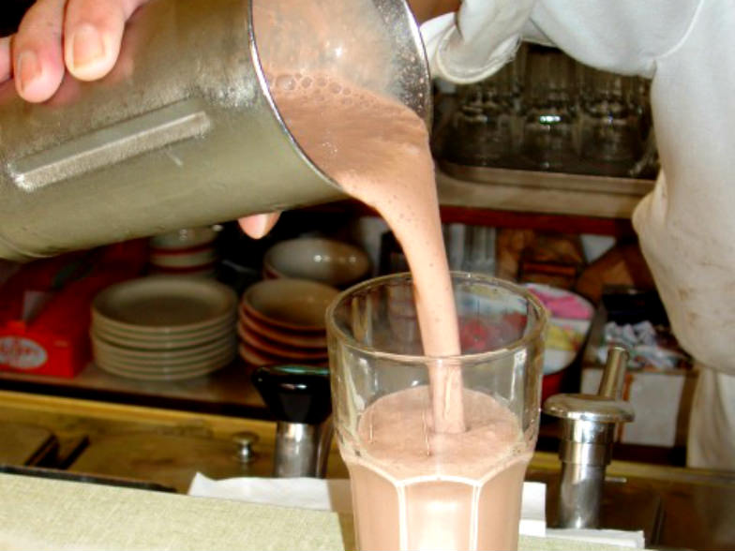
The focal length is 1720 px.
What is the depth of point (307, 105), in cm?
76.7
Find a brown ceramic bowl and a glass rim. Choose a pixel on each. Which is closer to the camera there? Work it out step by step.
Brown ceramic bowl: at (317, 261), depth ≈ 187.3 cm
Glass rim: at (455, 357), depth ≈ 72.6 cm
Depths: 72.6 < 187.3
Answer: glass rim
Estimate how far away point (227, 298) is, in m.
1.777
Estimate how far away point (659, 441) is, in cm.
162.6
